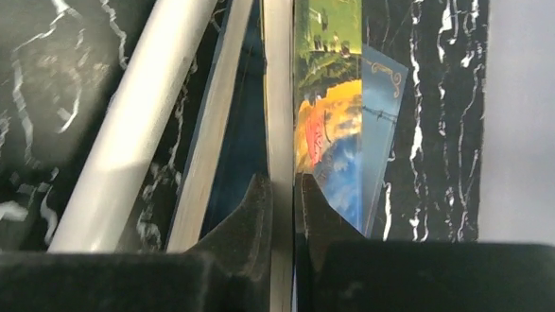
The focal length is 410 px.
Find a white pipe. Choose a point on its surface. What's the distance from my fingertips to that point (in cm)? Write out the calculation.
Where the fingertips would meet: at (270, 176), depth ≈ 14.9 cm
White pipe: at (146, 77), depth ≈ 17.8 cm
Forward = object depth − fingertip depth = 17.8 − 14.9 = 2.9 cm
Right of the fingertips ≈ -5.6 cm
Down from the fingertips ≈ -4.0 cm
Straight-line distance = √(forward² + right² + down²) = √(2.9² + (-5.6)² + (-4.0)²) = 7.5 cm
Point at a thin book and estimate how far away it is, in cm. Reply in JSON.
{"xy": [278, 38], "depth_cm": 12.1}
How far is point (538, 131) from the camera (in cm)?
41.2
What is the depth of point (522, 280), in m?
0.032
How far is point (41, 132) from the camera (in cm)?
17.6
